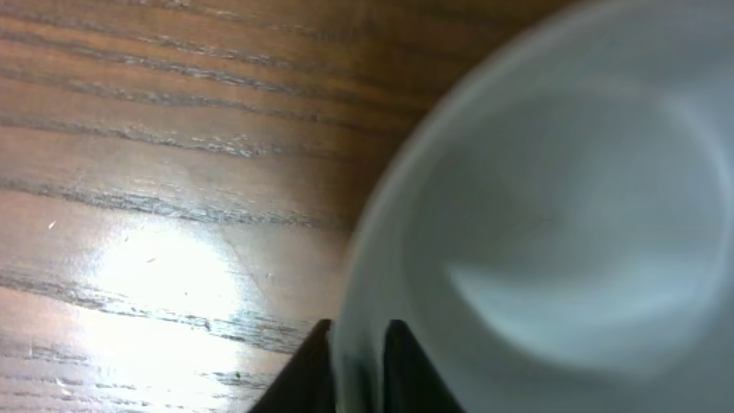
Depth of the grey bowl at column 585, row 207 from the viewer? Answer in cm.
11.6 cm.
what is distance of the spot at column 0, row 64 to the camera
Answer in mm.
101 mm.
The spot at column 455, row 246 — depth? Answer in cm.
11.9 cm.
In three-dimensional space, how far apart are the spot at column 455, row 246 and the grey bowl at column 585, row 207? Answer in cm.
3.4 cm.
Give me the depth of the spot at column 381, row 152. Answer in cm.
11.3 cm.
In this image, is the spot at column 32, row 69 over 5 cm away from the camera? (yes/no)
Yes.
